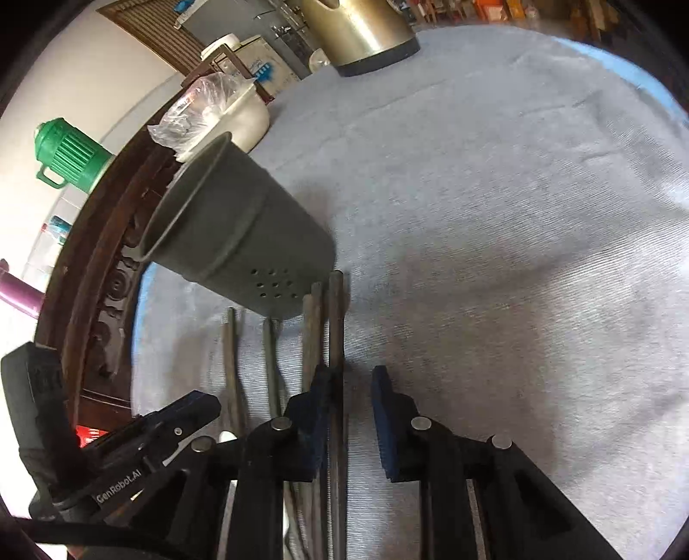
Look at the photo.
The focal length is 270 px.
[request] In three-dimensional space, how far apart are the point at <243, 402> and the point at <364, 487>? Tell me briefly.
[reply] Roughly 10.2cm.
[request] Estimate depth: the point at <177, 242>. Tell me briefly.
[reply] 9.1cm from the camera.
[request] What depth does the camera see the point at <175, 337> at? Tell me briefly.
[reply] It's roughly 25.3cm from the lens.
[request] What's the depth of the point at <244, 423> in this frame? Tell me briefly.
[reply] 15.8cm.
[request] Is the point at <364, 487> nearer to the point the photo was taken from than the point at <374, 244>? True or false?
[reply] true
[request] In three-dimensional space, how far apart are the point at <374, 244> and the point at <244, 423>? Tell me briefly.
[reply] Around 14.6cm, point to point.
